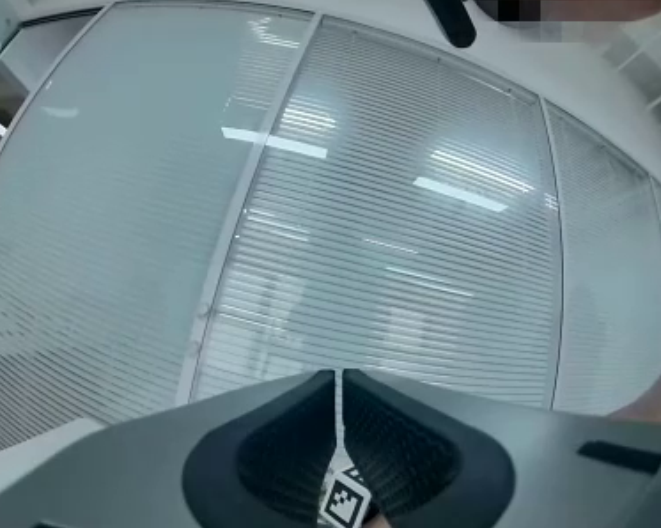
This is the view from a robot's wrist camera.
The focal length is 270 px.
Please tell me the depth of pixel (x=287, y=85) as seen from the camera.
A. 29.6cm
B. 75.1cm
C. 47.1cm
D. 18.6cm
B
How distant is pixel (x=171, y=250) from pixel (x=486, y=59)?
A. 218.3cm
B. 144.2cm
B
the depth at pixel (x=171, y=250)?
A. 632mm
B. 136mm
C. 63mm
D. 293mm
A
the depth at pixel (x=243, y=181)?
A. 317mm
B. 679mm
B
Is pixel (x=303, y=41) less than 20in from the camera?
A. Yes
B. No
B
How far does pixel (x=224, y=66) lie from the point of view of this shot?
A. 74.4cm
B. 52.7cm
A
